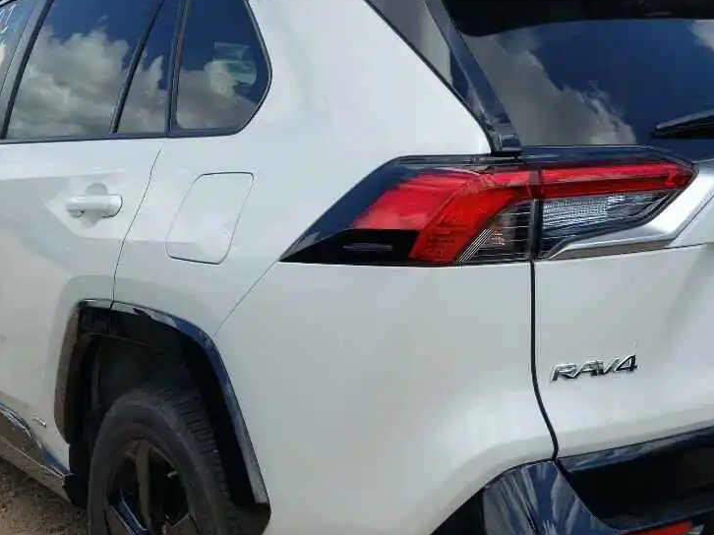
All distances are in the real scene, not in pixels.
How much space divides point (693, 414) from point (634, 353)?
180 mm

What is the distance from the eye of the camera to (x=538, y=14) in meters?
2.39

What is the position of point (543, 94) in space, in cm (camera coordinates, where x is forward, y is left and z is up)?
(227, -34, 32)

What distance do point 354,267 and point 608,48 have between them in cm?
67

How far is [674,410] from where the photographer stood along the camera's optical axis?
2242 millimetres

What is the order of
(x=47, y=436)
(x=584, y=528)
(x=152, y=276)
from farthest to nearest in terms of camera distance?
1. (x=47, y=436)
2. (x=152, y=276)
3. (x=584, y=528)

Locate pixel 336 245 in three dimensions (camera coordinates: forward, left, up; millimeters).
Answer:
(2280, 37, 40)

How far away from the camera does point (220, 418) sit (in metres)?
2.53

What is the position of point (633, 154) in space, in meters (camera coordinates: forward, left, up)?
(2.21, -0.50, 0.20)

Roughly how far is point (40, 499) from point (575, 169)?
2.99 metres

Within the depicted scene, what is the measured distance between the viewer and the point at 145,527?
2989mm

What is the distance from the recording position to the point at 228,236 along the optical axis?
254cm

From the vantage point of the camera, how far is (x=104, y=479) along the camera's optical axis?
3.07 metres

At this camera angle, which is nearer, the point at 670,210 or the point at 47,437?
the point at 670,210

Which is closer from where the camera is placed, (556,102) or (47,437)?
(556,102)

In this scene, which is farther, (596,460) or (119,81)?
(119,81)

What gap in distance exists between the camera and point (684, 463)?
2.26 metres

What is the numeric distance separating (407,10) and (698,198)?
0.65 m

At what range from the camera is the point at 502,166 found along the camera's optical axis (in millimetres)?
2139

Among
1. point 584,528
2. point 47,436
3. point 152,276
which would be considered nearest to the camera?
point 584,528

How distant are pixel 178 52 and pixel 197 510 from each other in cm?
112

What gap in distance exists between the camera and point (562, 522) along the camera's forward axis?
2.12 metres

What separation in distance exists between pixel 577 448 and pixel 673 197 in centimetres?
49
